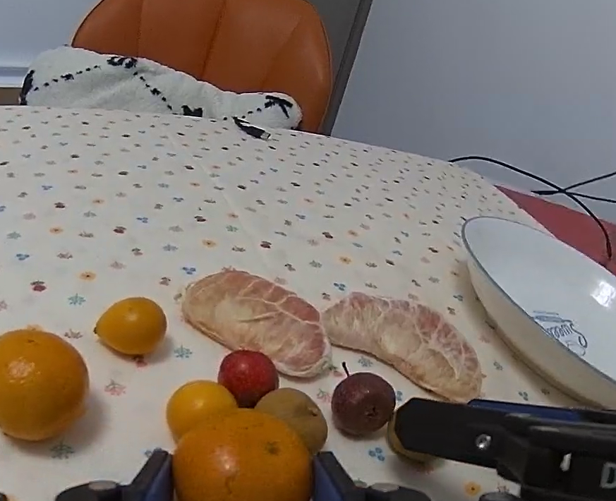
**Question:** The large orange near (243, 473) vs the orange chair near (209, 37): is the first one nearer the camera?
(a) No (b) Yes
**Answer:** b

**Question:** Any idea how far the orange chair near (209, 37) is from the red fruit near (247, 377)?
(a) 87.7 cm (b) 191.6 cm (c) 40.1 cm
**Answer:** a

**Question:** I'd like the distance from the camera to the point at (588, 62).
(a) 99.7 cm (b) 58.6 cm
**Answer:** a

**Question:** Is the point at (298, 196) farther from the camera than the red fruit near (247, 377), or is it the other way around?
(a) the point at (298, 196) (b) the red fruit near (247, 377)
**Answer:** a

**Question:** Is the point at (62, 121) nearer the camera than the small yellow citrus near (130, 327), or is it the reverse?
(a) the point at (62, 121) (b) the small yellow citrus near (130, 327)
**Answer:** b

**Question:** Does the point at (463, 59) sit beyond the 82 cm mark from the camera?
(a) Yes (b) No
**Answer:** a

